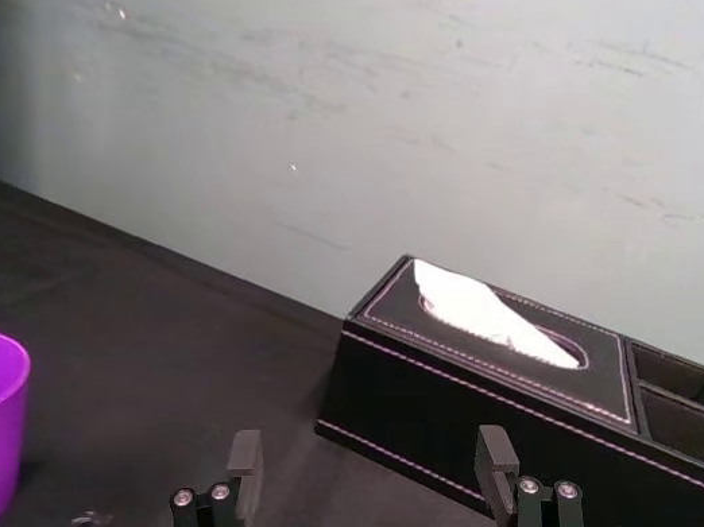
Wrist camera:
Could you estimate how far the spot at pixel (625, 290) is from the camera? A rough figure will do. 639 mm.
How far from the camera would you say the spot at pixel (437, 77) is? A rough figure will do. 643 mm.
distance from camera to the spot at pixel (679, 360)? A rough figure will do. 375 mm.
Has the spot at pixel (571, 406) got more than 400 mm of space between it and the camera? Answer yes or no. No.
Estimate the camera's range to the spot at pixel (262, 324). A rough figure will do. 459 mm.
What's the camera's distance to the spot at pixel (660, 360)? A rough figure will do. 377 mm.
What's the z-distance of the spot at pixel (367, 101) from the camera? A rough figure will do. 682 mm.
